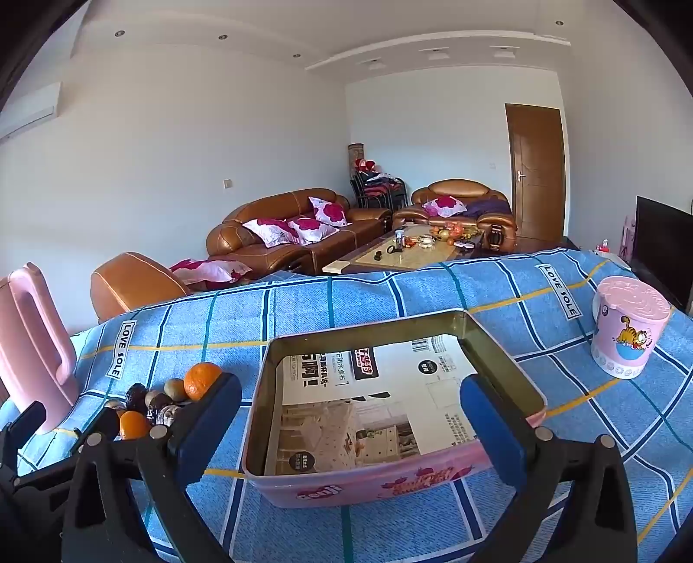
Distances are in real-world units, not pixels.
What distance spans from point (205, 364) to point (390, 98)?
469.7cm

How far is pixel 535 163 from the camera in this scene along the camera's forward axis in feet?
9.498

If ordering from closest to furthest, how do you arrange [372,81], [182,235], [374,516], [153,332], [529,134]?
[374,516] → [153,332] → [182,235] → [529,134] → [372,81]

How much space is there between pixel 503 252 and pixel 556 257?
2816mm

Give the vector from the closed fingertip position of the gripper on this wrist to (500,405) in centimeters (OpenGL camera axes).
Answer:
(4.9, 0.1, 5.6)

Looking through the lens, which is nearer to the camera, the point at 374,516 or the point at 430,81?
the point at 374,516

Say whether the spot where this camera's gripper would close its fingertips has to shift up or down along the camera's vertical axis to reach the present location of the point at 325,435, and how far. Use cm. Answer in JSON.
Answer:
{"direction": "down", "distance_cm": 7.5}

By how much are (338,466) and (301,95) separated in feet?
13.467

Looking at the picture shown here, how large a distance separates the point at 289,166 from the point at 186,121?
150.1 cm

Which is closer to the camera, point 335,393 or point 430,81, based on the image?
point 335,393

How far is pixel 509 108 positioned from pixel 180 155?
4.330 m

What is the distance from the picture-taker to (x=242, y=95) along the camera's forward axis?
2.180 m

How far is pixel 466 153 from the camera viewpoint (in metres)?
3.329

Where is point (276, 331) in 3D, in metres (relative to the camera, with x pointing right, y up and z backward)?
(-0.085, -0.038, -0.299)

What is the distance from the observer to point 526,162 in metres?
2.953

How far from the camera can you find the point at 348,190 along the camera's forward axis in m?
4.106

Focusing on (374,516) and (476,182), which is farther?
(476,182)

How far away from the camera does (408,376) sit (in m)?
0.248

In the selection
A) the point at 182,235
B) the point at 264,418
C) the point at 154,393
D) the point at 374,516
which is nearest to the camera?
the point at 374,516

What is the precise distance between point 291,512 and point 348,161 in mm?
4627

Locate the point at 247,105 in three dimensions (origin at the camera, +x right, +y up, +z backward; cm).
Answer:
(-116.5, 220.0, -228.4)

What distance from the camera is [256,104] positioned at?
237.4cm

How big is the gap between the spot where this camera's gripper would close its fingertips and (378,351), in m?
0.149

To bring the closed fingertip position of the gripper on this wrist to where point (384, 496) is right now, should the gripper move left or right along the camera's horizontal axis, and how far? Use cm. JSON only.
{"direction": "right", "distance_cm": 2.2}

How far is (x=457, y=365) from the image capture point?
24.9 centimetres

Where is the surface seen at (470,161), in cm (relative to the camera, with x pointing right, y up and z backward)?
(182.6, 207.4, -335.0)

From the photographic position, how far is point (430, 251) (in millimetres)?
1623
